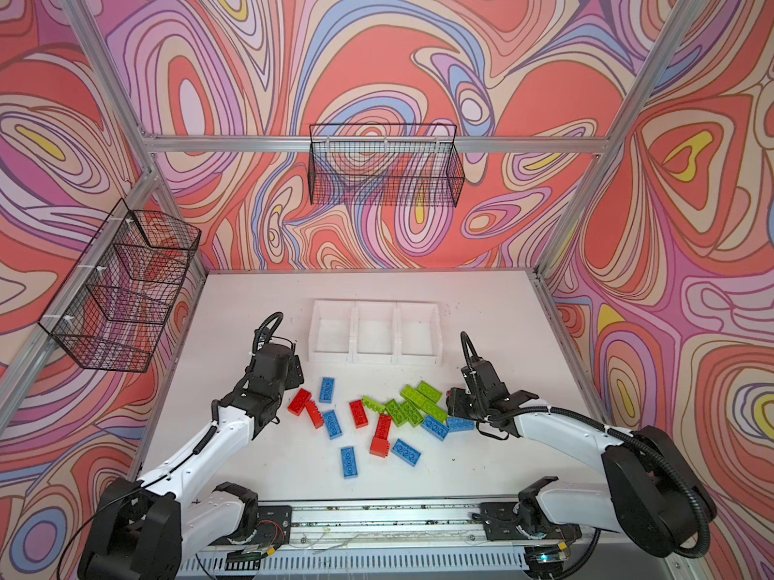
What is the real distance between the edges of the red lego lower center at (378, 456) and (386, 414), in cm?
10.1
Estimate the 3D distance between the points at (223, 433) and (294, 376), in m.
0.262
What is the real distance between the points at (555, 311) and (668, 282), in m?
0.440
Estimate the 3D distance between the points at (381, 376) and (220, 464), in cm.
53.0
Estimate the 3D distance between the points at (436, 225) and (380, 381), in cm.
54.0
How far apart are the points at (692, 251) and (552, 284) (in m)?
0.532
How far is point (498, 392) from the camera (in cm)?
71.1
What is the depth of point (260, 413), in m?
0.607
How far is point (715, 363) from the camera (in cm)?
66.2
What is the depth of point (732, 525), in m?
0.640
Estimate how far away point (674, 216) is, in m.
0.752
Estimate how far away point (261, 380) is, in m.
0.653
